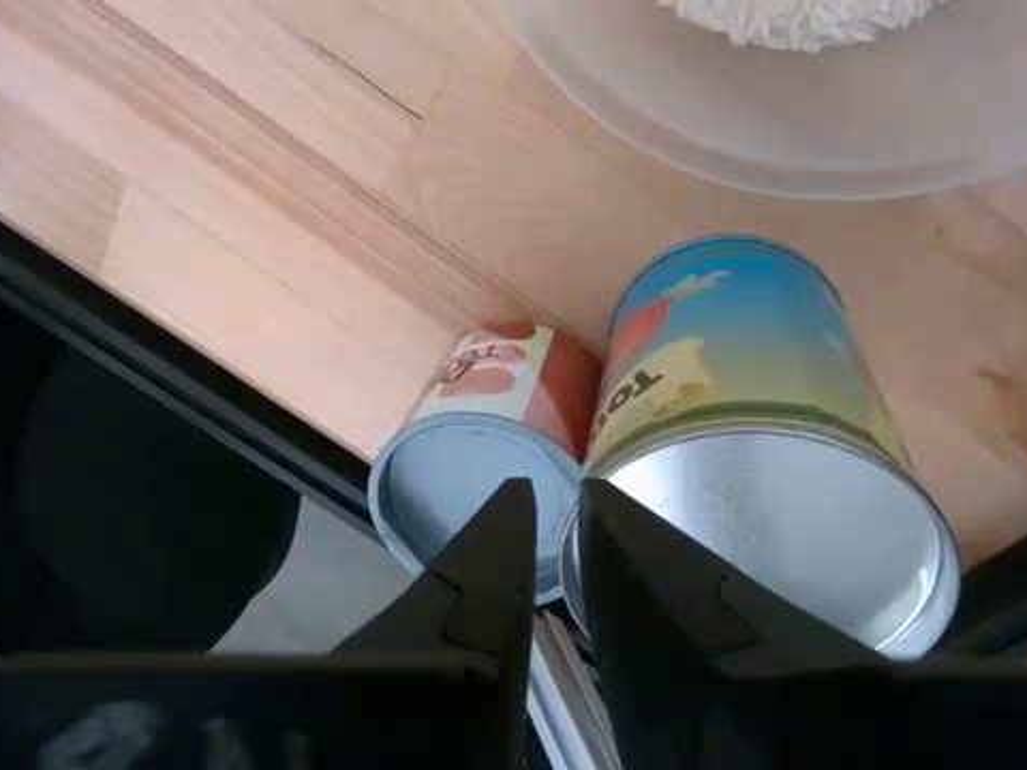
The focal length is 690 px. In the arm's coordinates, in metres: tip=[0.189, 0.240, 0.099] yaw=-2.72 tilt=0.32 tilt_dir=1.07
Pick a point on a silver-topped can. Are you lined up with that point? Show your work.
Silver-topped can: at (747, 445)
Where the gripper would land: (609, 333)
Gap right in the image ≈ 0.027 m
Gap up in the image ≈ 0.008 m, after correcting for the viewing angle (in raw pixels, the point is below the landing spot)
Image right, in the arm's axes = (cos(yaw), sin(yaw)) = (cos(-2.72), sin(-2.72)) = (-0.912, -0.409)
Image up, in the arm's axes = (-sin(yaw), cos(yaw)) = (0.409, -0.912)
Move = gap right × image right + gap up × image up = 0.027 × (-0.912, -0.409) + 0.008 × (0.409, -0.912) = (-0.021, -0.018) m
New position = tip + move = (0.189, 0.240) + (-0.021, -0.018) = (0.168, 0.222) m
Distance to move = √((-0.021)² + (-0.018)²) = 0.028 m
Lined up (within 0.02 m)? 0.028 ≥ 0.02, so no
